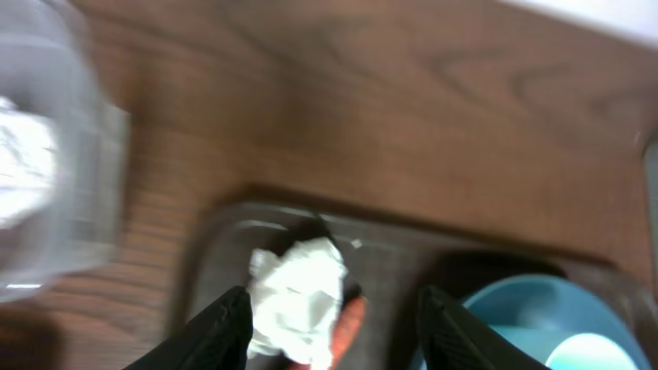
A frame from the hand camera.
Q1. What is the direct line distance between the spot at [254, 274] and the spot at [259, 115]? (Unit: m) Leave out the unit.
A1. 0.118

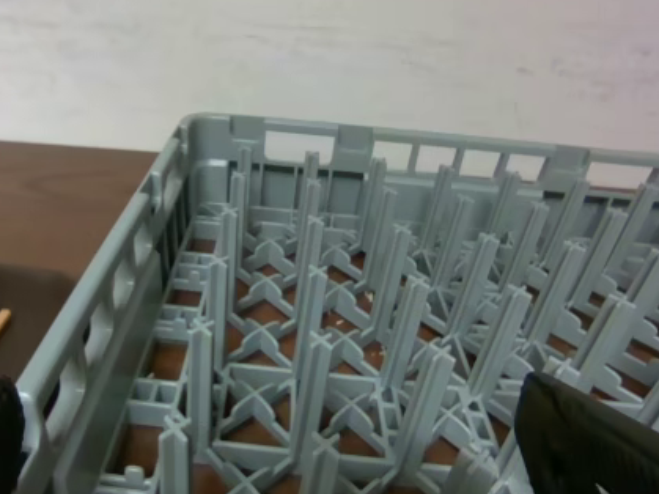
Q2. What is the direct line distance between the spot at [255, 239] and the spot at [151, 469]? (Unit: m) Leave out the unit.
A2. 0.210

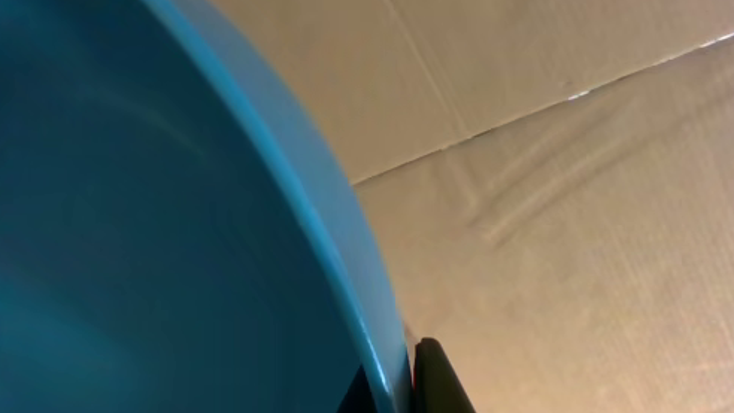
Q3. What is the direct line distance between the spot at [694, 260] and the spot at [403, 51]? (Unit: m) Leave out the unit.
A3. 0.288

